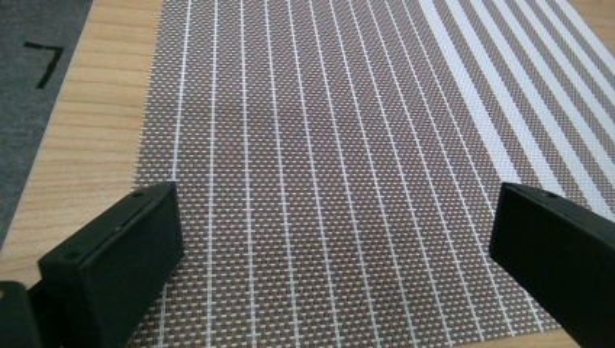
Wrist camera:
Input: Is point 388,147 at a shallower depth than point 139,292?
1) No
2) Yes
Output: 1) No
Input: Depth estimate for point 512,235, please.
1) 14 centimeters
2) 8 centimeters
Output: 2) 8 centimeters
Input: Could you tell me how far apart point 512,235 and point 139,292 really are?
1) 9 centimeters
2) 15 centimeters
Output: 1) 9 centimeters
